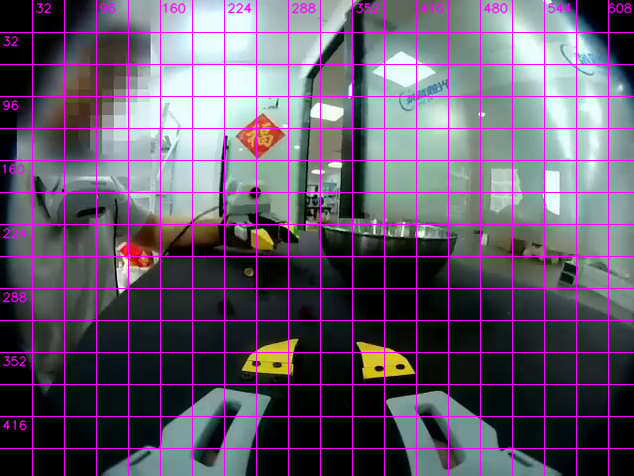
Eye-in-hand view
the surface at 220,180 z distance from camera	1642 mm
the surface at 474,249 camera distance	461 mm
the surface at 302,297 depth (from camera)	251 mm
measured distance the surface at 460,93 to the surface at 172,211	2251 mm
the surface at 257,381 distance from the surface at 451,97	738 mm
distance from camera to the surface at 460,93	402 mm
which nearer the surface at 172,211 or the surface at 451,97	the surface at 451,97
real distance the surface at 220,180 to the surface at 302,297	1785 mm
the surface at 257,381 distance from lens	63 mm
